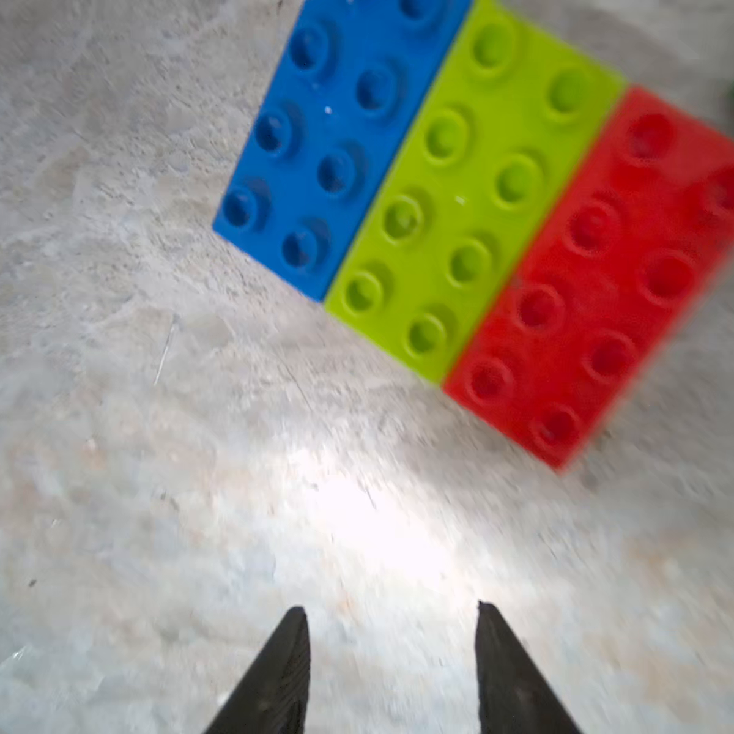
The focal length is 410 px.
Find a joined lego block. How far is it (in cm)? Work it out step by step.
Location: (520, 103)
Edges: (400, 153), (534, 233)
Span in the image = sqrt((534 - 400)^2 + (233 - 153)^2) = 156 px
True span: about 3.3 cm
Distance = focal length * true span / span in the image = 410 * 3.3 / 156 = 8.7 cm
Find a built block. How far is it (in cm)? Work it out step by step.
Location: (667, 194)
Edges: (540, 231), (674, 324)
Span in the image = sqrt((674 - 540)^2 + (324 - 231)^2) = 163 px
True span: about 3.2 cm
Distance = focal length * true span / span in the image = 410 * 3.2 / 163 = 8.0 cm
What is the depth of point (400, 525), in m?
0.143
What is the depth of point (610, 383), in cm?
8.7
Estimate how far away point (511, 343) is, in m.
0.091
